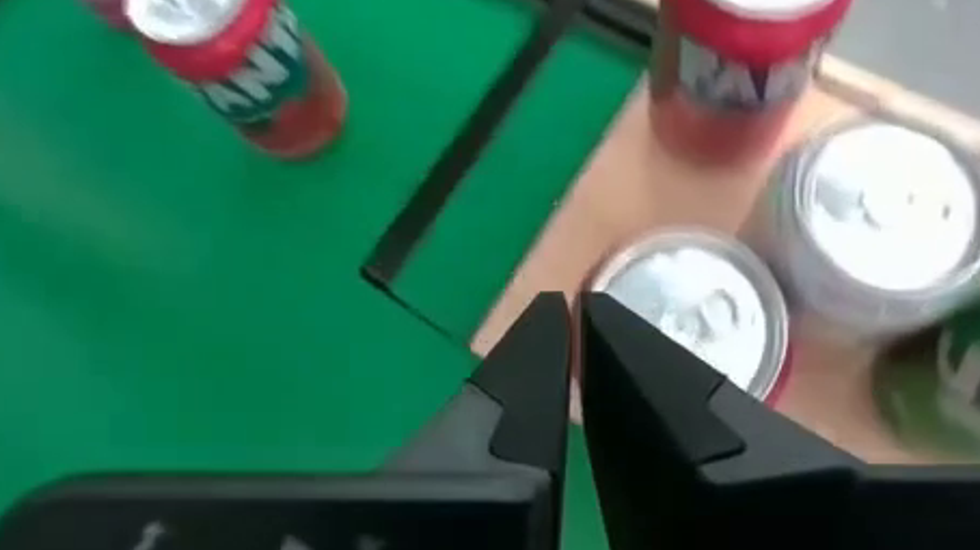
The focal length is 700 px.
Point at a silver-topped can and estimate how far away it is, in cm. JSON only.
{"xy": [687, 277], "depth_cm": 19.6}
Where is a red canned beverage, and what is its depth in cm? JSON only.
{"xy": [212, 20], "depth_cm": 30.2}
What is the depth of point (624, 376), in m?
0.076
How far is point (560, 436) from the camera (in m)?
0.064
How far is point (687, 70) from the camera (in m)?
0.258
